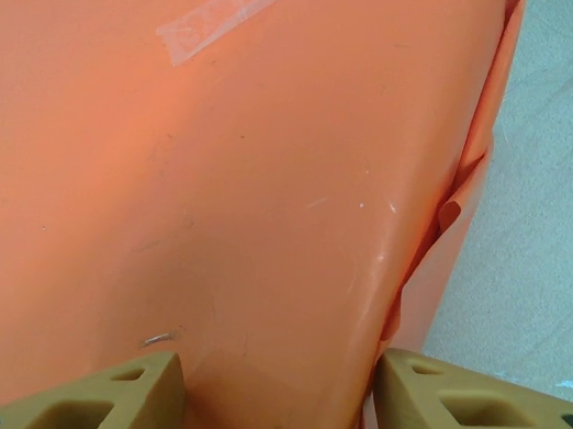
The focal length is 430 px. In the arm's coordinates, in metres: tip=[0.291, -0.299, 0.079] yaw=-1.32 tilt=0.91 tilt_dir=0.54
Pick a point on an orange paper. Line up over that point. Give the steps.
Orange paper: at (226, 166)
Spot straight below the gripper: (275, 369)
Offset right in the picture ≈ -0.010 m
Offset up in the picture ≈ 0.047 m
Picture right, in the arm's axes = (cos(yaw), sin(yaw)) = (cos(-1.32), sin(-1.32)) = (0.248, -0.969)
Picture up, in the arm's axes = (-sin(yaw), cos(yaw)) = (0.969, 0.248)
Move = offset right × picture right + offset up × picture up = -0.010 × (0.248, -0.969) + 0.047 × (0.969, 0.248) = (0.043, 0.021) m
New position = tip + move = (0.291, -0.299) + (0.043, 0.021) = (0.334, -0.278) m
Length of the move = √(0.043² + 0.021²) = 0.048 m
Lined up before the move (within 0.02 m)? 0.048 ≥ 0.02, so no
